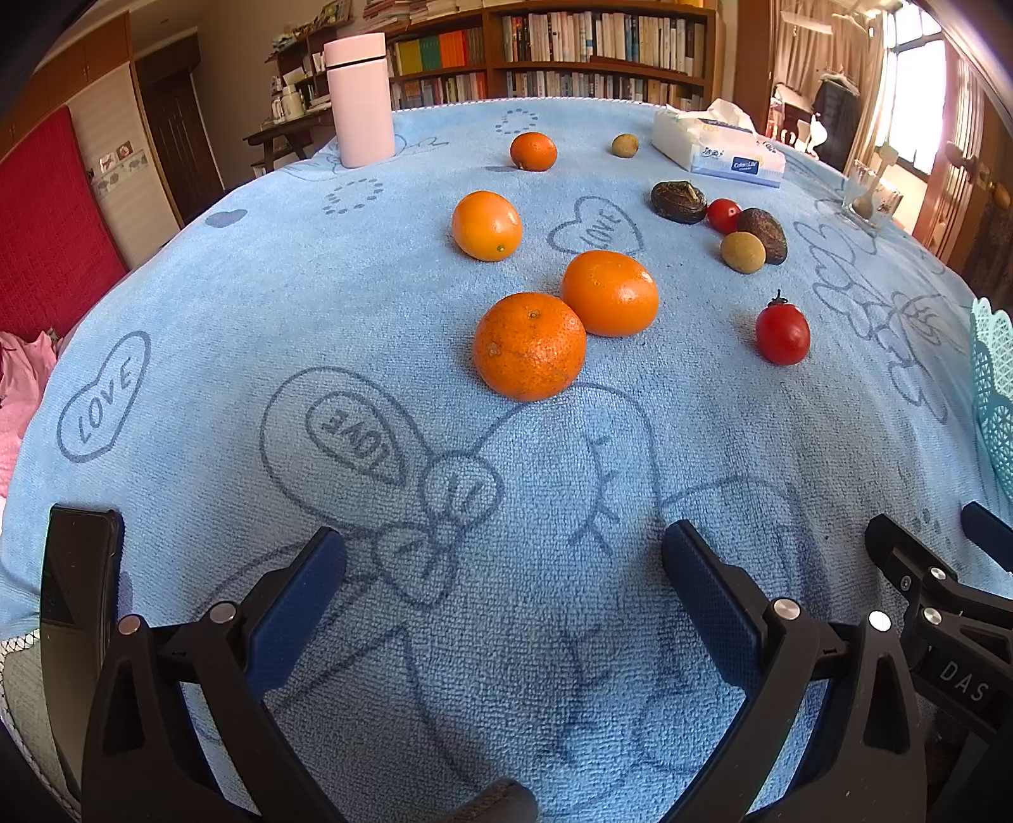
1. Find the distance between the small red tomato at (x=782, y=330) and the camera.
13.4cm
2. For the smoother orange at (x=529, y=347) and the blue terry cloth at (x=279, y=378), which is farther from the camera?
the blue terry cloth
3. Is the smoother orange at (x=529, y=347)'s width under 9cm? Answer yes or no.
yes
